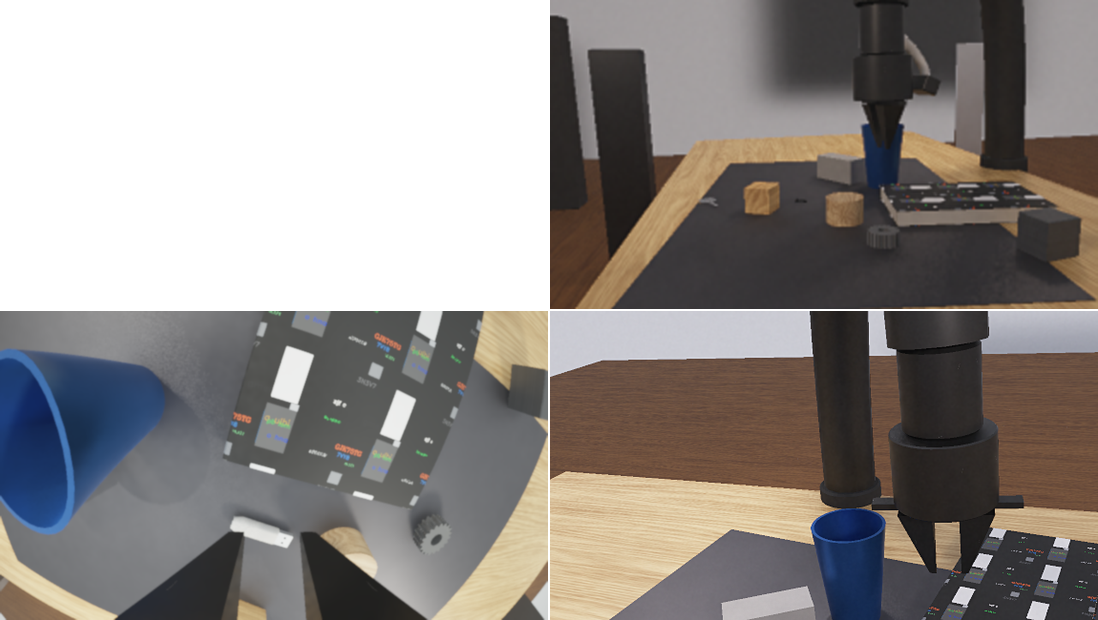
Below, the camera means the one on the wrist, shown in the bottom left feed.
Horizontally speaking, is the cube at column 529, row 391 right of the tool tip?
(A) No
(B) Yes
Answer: B
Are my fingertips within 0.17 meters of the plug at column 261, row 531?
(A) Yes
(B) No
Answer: A
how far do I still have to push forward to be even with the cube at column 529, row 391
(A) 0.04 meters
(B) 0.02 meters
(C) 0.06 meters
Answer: C
